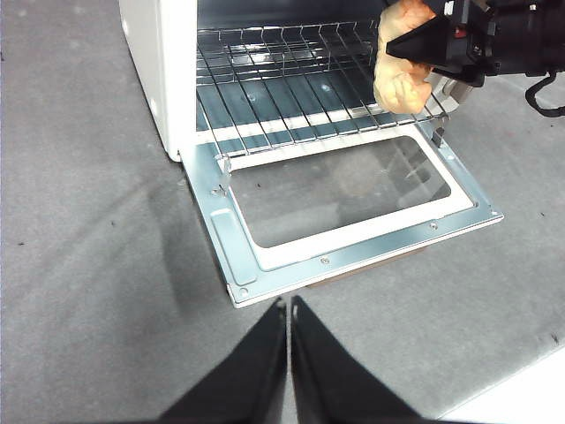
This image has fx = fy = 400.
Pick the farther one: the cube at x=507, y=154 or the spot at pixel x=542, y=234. Not in frame.
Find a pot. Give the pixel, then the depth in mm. Pot not found.
